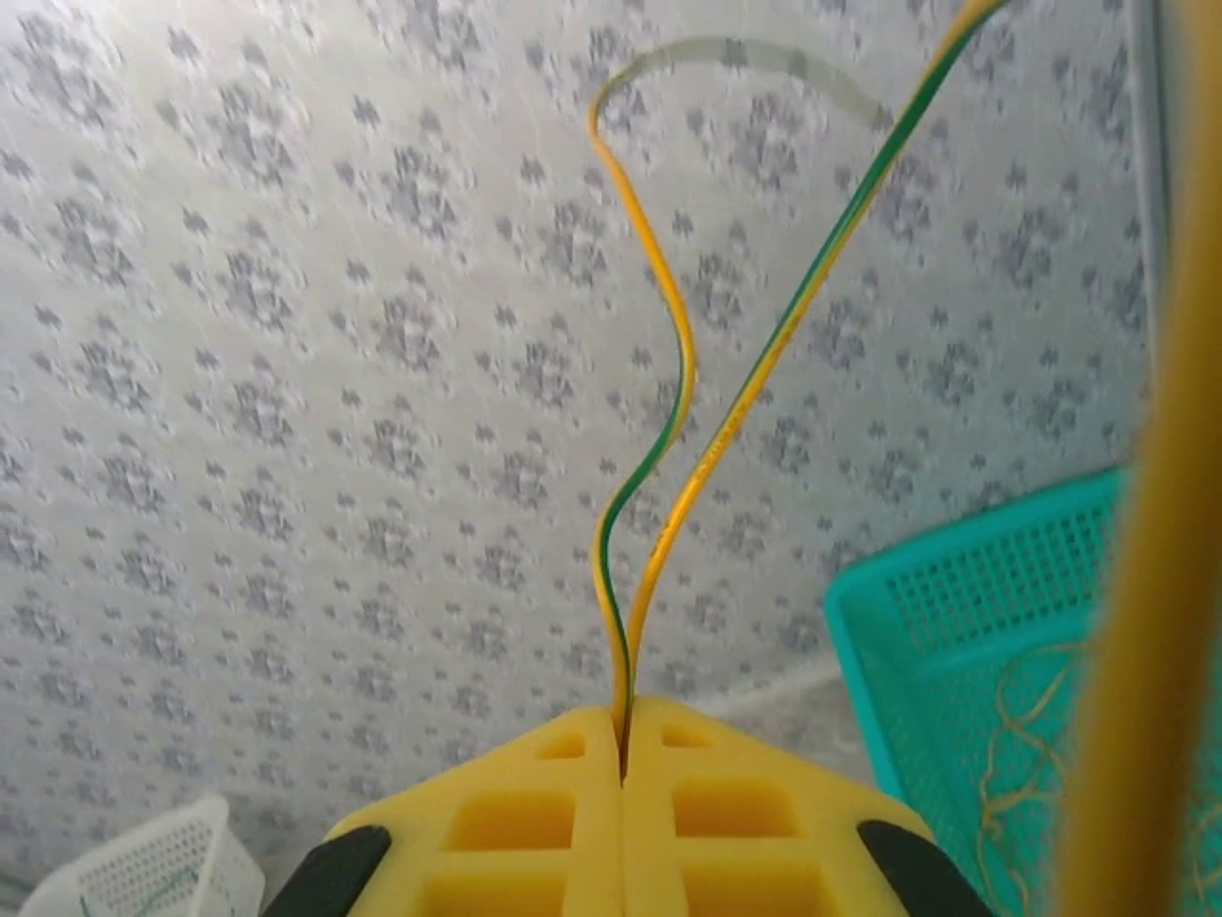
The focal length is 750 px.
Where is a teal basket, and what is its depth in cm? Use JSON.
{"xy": [965, 625], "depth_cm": 57.0}
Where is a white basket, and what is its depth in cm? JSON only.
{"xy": [176, 868], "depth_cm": 76.5}
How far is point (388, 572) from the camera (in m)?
0.567
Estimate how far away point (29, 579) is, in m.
0.555
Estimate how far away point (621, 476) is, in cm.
52.1
